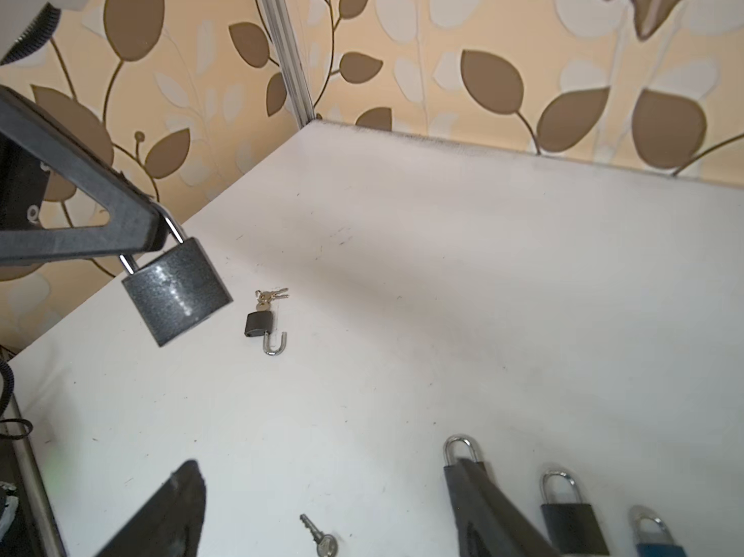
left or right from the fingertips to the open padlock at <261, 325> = left
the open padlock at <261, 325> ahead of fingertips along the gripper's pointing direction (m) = 0.290
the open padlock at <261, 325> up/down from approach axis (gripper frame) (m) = down 0.143
